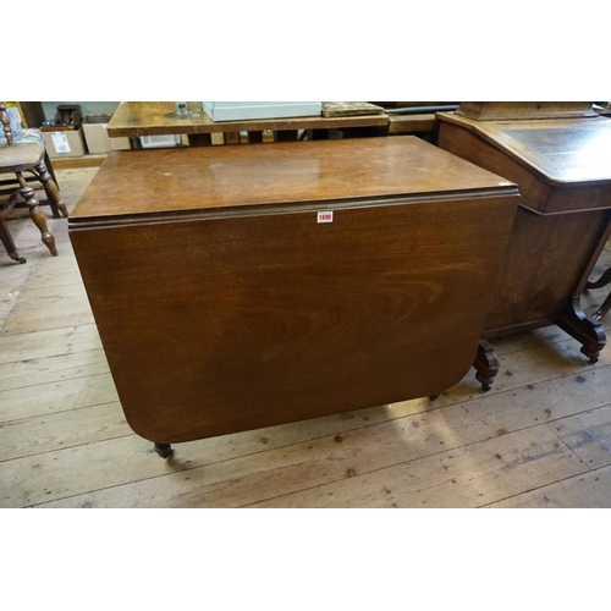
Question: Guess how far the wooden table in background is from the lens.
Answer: ~1.79 m

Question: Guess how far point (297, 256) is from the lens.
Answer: ~1.42 m

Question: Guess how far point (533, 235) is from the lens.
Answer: ~1.92 m

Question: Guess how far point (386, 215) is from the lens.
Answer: ~1.43 m

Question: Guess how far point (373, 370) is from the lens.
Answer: ~1.69 m

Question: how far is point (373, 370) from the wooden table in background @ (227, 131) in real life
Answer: ~0.88 m

